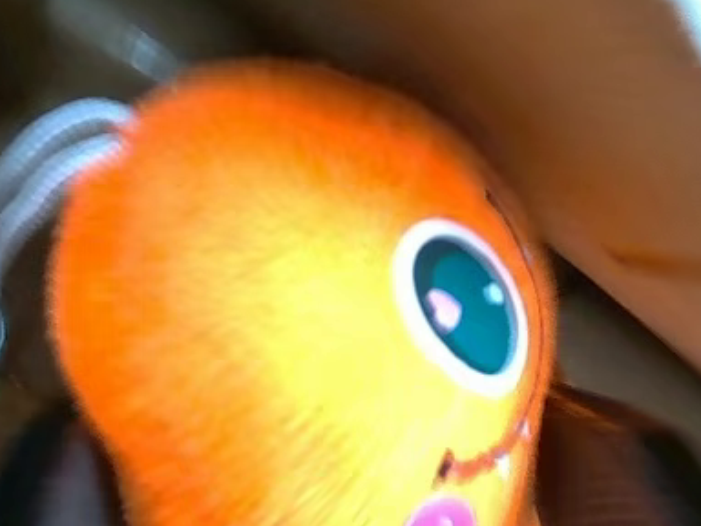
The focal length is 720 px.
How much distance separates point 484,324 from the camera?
86 millimetres

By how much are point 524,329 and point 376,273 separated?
0.02 m

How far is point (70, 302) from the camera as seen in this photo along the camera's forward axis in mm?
75

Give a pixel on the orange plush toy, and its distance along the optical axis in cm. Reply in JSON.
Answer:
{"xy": [313, 422], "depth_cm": 7.2}

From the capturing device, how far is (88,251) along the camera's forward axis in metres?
0.07

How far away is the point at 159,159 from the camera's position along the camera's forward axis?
0.08 metres

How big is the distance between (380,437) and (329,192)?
0.092 ft

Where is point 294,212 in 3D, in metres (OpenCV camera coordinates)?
(-0.006, -0.006, 0.082)

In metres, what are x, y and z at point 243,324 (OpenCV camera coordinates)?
(-0.011, 0.007, 0.077)

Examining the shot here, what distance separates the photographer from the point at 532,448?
3.49 inches

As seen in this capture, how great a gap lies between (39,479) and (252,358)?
0.079ft

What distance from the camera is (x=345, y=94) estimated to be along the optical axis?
0.09 meters

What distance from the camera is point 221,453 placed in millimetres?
73

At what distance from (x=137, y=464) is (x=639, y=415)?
0.06m

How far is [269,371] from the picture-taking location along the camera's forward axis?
0.239 ft
